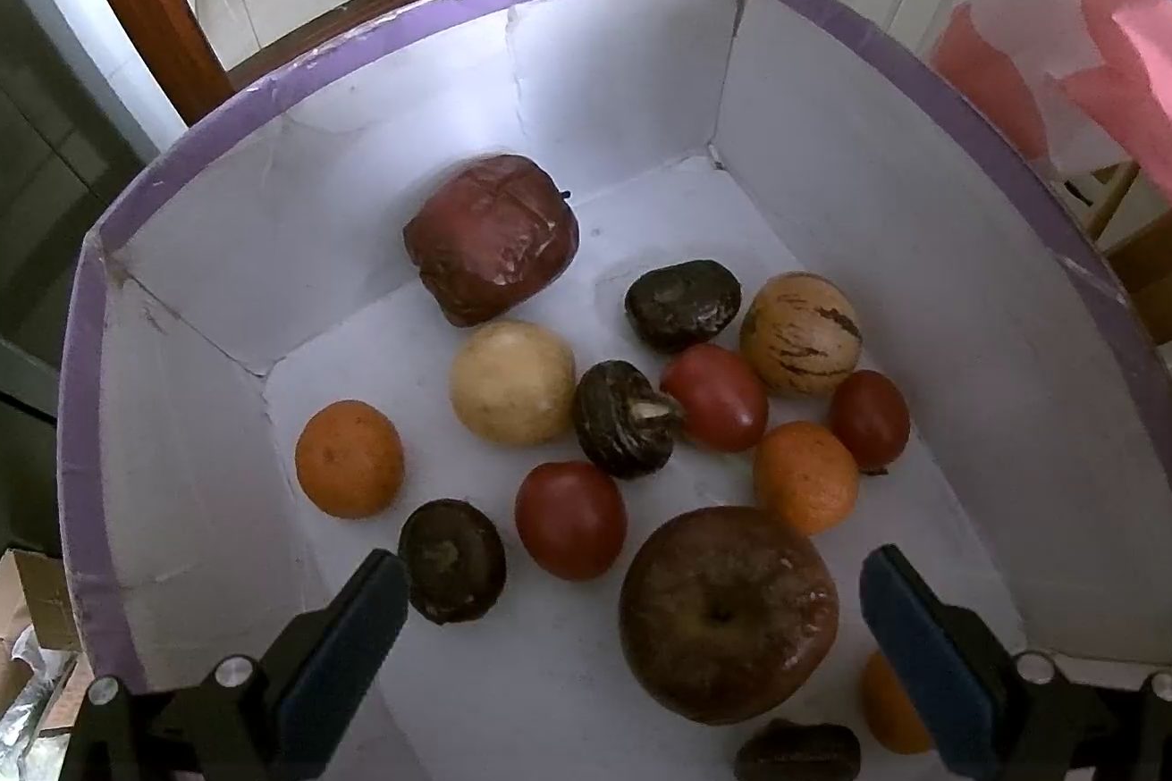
gripper opening for the stem-up mushroom (cm) ... 3.6
the big brown apple/the stem-up mushroom farther from lens ... stem-up mushroom
depth of the white box (cm) ... 13.9
the white box at x=190, y=367 / the stem-up mushroom at x=622, y=417 distance (cm) ... 14.7
